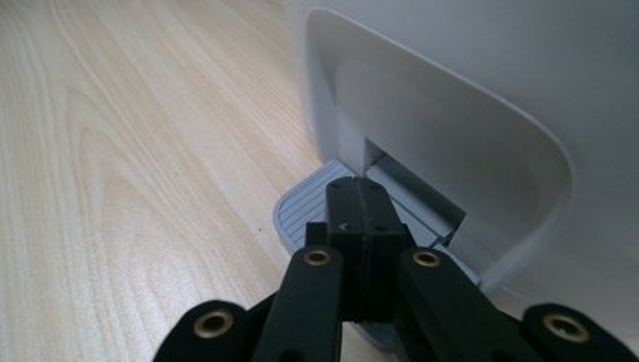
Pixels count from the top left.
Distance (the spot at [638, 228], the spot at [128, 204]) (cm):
16
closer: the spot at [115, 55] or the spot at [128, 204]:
spot at [128, 204]
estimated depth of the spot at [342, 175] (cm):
12
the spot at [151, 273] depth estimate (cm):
12
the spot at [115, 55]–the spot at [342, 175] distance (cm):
18
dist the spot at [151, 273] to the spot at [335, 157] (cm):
8
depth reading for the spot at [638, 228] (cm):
5
